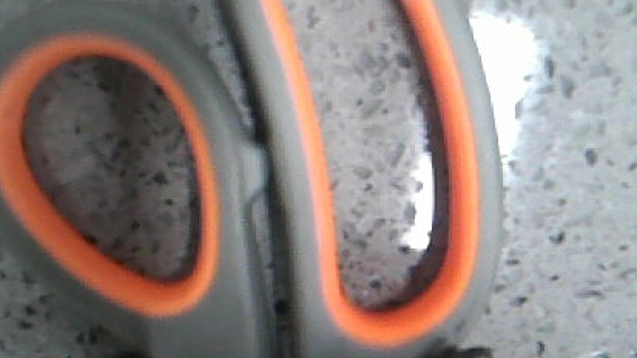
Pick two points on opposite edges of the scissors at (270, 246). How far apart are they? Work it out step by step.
Physical size ≈ 6.4 cm
Endpoints: (130, 346), (486, 94)
Size in pixels = √((486 - 130)² + (346 - 94)²) = 436 px
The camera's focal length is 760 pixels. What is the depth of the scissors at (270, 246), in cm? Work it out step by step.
Depth = focal length × physical size / size in pixels = 760 × 6.4 / 436 = 11.2 cm
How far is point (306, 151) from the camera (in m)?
0.109
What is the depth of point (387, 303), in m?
0.125
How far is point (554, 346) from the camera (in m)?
0.127
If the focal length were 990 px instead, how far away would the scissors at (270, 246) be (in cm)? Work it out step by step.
Depth = focal length × physical size / size in pixels = 990 × 6.4 / 436 = 14.5 cm
